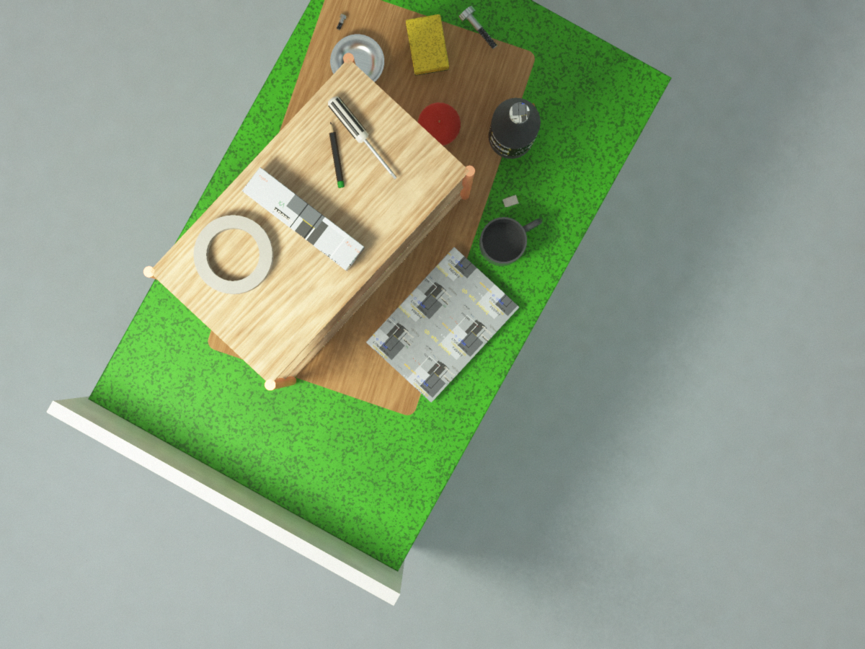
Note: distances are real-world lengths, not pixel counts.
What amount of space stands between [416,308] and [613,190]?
0.84 meters

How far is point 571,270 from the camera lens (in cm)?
374.5

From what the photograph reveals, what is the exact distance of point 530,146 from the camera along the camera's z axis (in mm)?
3001

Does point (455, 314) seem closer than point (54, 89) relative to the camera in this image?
Yes

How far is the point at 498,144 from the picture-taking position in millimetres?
2953

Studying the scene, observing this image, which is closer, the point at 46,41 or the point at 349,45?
the point at 349,45

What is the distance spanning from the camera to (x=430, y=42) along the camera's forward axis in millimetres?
3047

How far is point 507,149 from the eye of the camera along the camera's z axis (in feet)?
9.69

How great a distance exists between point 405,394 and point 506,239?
0.31m

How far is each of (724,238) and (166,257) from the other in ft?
4.78

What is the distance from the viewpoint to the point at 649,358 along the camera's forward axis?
12.279 ft

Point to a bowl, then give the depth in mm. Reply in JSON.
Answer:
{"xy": [362, 53], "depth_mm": 3074}

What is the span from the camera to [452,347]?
9.990ft

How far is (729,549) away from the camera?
12.258 ft

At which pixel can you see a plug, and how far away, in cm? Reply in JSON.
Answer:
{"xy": [511, 200], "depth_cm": 306.9}

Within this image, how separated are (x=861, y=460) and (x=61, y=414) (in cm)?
170.1

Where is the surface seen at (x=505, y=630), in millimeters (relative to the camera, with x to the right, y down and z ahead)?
(148, 618, 3734)

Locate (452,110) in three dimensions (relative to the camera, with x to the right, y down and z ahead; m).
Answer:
(0.032, -0.349, 3.024)

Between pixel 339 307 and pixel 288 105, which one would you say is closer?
pixel 339 307
